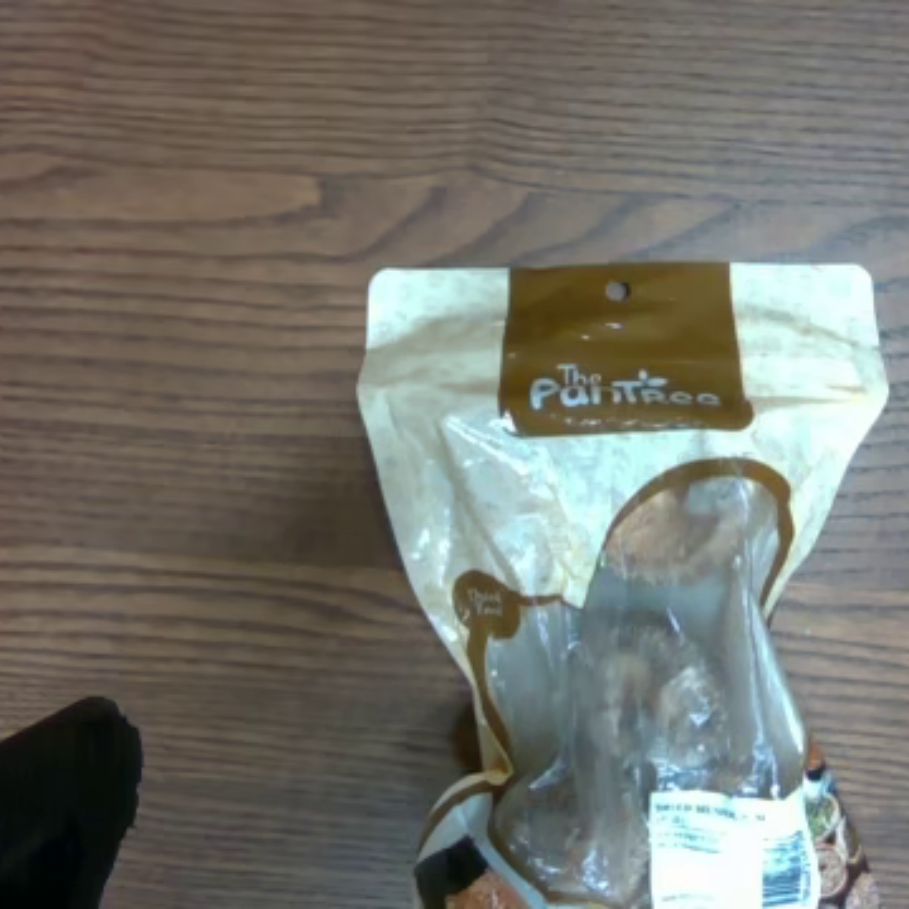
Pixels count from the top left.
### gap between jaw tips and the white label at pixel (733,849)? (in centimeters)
16.1

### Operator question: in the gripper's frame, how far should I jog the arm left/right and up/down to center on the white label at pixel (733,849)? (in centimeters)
right: 4.7 / down: 12.8

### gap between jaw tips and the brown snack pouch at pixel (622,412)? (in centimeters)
14.0

